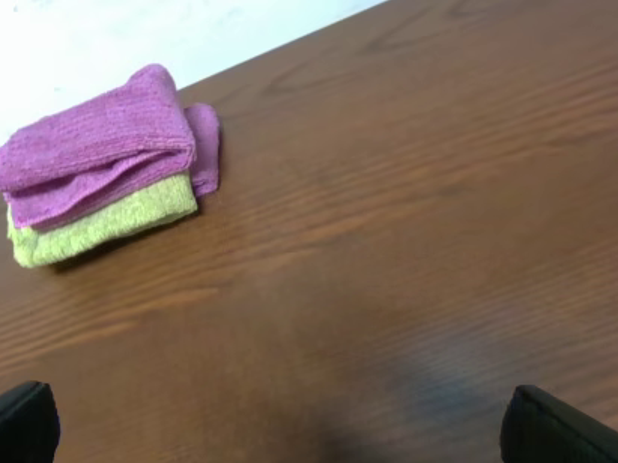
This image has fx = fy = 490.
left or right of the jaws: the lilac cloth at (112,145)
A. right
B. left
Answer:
B
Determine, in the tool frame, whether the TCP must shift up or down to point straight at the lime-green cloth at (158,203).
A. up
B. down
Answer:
B
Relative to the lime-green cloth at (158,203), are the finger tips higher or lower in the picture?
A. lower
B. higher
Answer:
A
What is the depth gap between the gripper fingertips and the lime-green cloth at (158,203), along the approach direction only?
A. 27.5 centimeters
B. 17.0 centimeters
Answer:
A
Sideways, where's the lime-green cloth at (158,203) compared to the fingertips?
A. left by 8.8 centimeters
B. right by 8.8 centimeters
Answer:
A
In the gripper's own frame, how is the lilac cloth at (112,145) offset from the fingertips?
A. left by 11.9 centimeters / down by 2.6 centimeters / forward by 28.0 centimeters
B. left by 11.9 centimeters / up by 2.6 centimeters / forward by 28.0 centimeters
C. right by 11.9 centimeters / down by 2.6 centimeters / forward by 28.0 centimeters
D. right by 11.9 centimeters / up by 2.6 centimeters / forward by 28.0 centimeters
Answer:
A
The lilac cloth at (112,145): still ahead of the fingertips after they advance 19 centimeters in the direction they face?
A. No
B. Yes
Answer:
B
